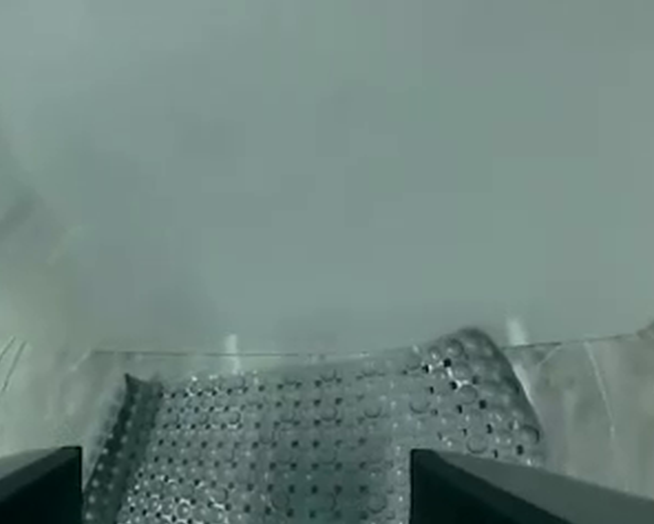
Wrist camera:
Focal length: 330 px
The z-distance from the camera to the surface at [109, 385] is 51.5 cm.
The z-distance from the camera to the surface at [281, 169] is 27.0 cm.
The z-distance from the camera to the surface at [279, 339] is 42.9 cm.
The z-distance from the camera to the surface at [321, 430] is 36.1 cm.
